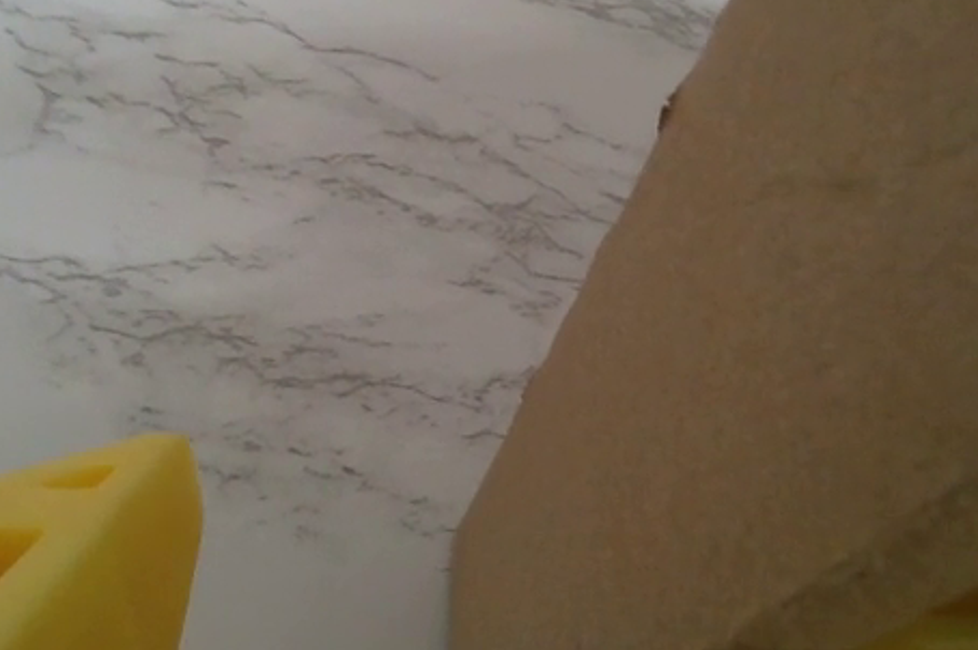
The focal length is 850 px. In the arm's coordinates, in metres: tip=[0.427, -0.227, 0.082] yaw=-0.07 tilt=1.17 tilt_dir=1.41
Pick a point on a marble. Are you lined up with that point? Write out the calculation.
Marble: pixel (212, 63)
Spot straight below the gripper: (354, 614)
Error right in the image ≈ -0.047 m
Error up in the image ≈ 0.130 m
Image right, in the arm's axes = (cos(yaw), sin(yaw)) = (cos(-0.07), sin(-0.07)) = (0.998, -0.070)
Image up, in the arm's axes = (-sin(yaw), cos(yaw)) = (0.070, 0.998)
Move = error right * image right + error up * image up = -0.047 * (0.998, -0.070) + 0.130 * (0.070, 0.998) = (-0.038, 0.133) m
Target = tip + move = (0.427, -0.227) + (-0.038, 0.133) = (0.389, -0.094) m
Distance to move = sqrt((-0.038)^2 + 0.133^2) = 0.138 m
Lined up (within 0.02 m)? 0.138 >= 0.02, so no
